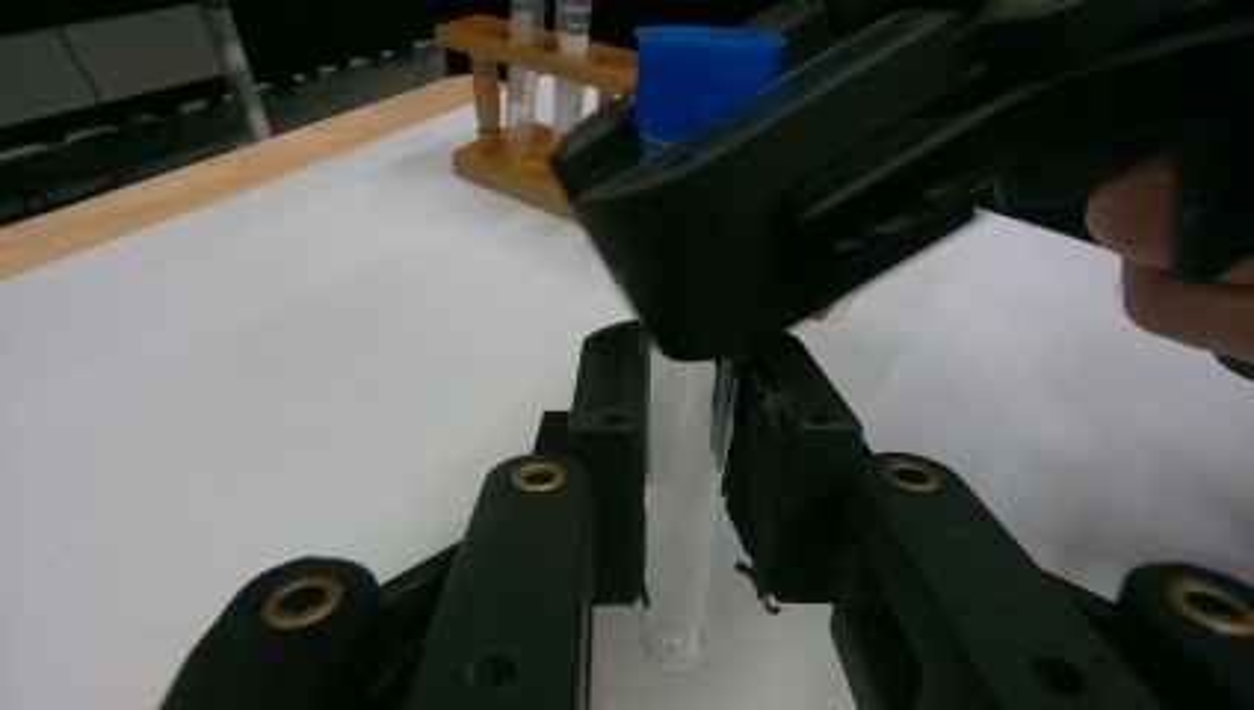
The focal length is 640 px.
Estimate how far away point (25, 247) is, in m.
0.352
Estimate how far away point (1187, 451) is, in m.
0.256
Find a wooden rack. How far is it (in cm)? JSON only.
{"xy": [471, 36], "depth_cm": 33.0}
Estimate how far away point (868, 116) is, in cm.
7.0
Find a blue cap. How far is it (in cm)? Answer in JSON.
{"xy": [708, 66], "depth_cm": 7.3}
